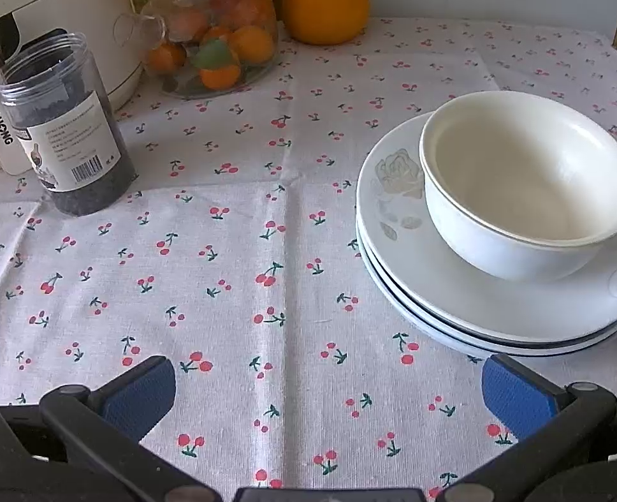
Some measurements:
Where in the image do you see the table, and how far from the camera (in metres)?
Answer:
(205, 262), 0.282 m
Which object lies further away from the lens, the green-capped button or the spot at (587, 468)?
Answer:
Not in frame.
Please report the distance between the lens and the dark jar. (in metres)
Answer:
0.271 m.
Estimate depth: the spot at (576, 415). (in metres)
Answer:
0.077 m.
Which is nearer to the camera, would you say: the spot at (247, 134) or the white bowl?
Answer:
The white bowl.
